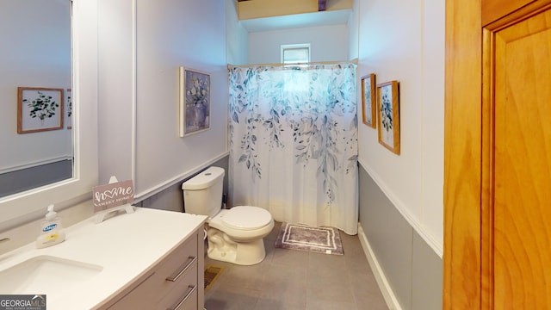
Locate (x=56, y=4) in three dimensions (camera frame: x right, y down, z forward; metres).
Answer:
(-0.92, -0.63, 1.10)

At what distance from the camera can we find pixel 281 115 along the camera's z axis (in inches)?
115

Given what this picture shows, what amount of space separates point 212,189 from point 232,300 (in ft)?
2.78

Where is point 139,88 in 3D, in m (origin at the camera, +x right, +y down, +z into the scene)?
(-0.83, -0.41, 1.60)

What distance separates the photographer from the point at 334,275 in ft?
7.02

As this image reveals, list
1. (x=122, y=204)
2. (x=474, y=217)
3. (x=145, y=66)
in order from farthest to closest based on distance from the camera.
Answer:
(x=145, y=66)
(x=122, y=204)
(x=474, y=217)

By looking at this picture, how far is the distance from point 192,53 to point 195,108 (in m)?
0.45

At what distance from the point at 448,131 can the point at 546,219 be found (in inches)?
10.7

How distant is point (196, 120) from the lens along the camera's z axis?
2268 mm

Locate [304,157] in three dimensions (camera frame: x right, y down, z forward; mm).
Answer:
(322, 24, 2922)

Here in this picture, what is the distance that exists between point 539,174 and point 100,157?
5.28 feet

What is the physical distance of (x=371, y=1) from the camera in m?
2.09

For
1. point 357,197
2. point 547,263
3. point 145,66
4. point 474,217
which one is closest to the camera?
point 547,263

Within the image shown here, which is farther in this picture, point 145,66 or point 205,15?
point 205,15

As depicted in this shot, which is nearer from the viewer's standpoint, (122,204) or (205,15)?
(122,204)

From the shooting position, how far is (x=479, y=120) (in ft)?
1.64

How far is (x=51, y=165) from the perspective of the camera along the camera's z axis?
1128 mm

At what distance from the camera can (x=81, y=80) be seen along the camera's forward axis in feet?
3.89

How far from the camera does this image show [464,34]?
1.79 ft

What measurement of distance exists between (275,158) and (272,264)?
1165 mm

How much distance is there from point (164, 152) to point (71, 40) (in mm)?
881

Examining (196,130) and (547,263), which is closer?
(547,263)

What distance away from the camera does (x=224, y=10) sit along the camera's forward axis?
9.18 ft
